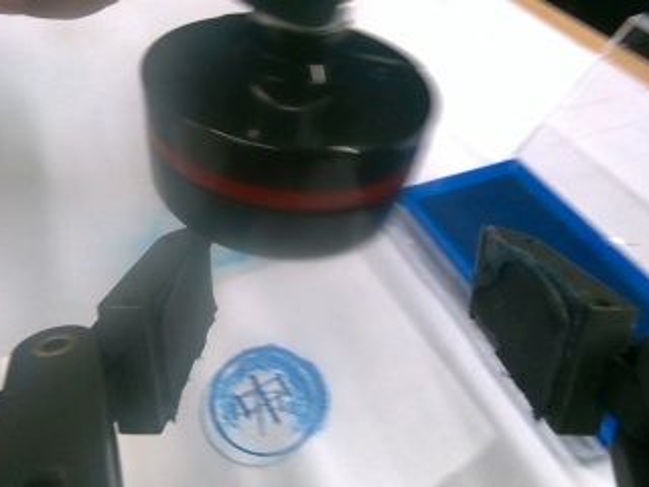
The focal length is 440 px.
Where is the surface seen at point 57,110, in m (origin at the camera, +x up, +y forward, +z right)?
(0.077, 0.247, -0.154)

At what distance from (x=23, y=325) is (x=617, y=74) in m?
0.467

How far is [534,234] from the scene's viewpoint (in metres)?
0.216

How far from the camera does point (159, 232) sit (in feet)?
0.659

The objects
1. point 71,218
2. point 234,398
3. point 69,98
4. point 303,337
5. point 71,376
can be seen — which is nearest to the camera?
point 71,376

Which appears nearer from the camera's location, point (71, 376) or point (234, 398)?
point (71, 376)

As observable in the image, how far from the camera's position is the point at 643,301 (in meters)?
0.197

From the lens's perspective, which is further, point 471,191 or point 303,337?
point 471,191

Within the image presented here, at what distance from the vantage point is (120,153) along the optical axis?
232 millimetres

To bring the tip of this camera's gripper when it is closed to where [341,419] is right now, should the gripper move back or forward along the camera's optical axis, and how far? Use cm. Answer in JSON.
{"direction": "forward", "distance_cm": 4.6}

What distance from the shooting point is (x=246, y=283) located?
191mm

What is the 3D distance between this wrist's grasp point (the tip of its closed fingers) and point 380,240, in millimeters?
109

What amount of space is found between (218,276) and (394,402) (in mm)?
89

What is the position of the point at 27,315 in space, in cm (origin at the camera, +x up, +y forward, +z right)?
(-2.8, 16.6, -11.5)

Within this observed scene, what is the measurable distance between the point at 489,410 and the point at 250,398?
0.297 feet

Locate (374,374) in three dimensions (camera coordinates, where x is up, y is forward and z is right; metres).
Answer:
(-0.051, 0.172, 0.019)

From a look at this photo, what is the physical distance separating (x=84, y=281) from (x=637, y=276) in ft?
0.800

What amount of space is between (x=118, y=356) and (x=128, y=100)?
0.237 m

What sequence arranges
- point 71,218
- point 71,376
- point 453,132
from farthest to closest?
point 453,132 > point 71,218 > point 71,376

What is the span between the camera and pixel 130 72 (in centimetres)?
28.2

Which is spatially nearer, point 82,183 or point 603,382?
point 603,382

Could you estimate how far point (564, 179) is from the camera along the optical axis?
10.83 inches

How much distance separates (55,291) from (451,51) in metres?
0.340

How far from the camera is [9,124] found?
0.234 metres

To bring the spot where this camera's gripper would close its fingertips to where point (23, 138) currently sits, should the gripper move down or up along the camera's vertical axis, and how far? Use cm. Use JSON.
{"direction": "up", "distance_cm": 6.2}

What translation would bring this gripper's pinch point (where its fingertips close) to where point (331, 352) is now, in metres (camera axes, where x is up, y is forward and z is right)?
(-0.037, 0.063, -0.002)

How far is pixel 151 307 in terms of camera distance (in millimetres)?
69
